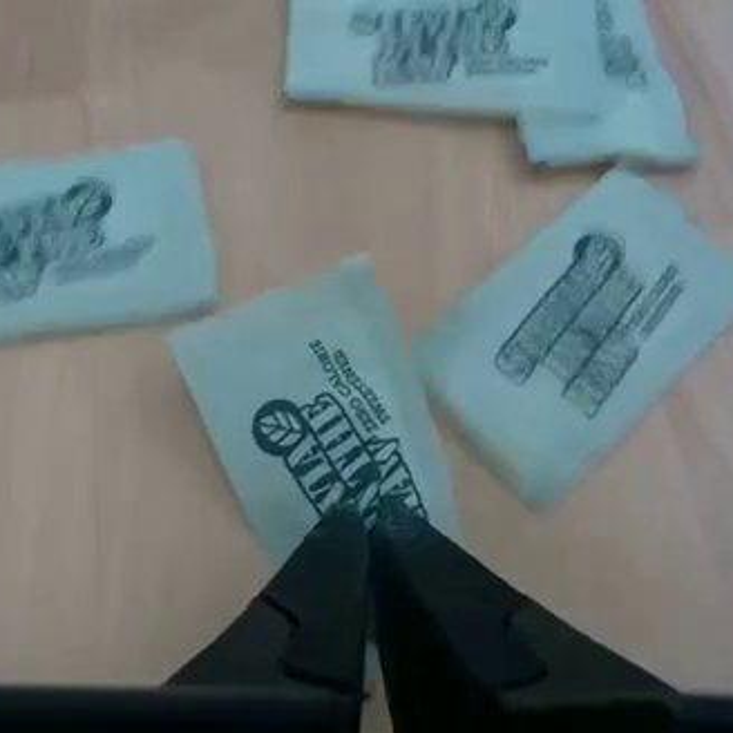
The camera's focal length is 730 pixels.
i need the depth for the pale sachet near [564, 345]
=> approx. 11.6 centimetres
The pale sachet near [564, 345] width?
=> approx. 3.2 centimetres
